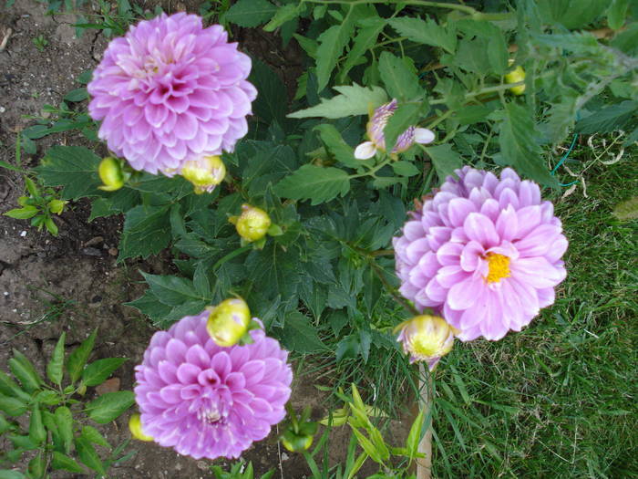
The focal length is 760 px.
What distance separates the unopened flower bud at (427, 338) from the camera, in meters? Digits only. 0.480
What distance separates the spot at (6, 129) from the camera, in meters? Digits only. 0.745
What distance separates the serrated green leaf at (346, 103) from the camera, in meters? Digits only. 0.506
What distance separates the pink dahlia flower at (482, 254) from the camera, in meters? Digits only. 0.477
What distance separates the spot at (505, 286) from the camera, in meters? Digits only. 0.485
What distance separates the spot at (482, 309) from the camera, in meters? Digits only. 0.479
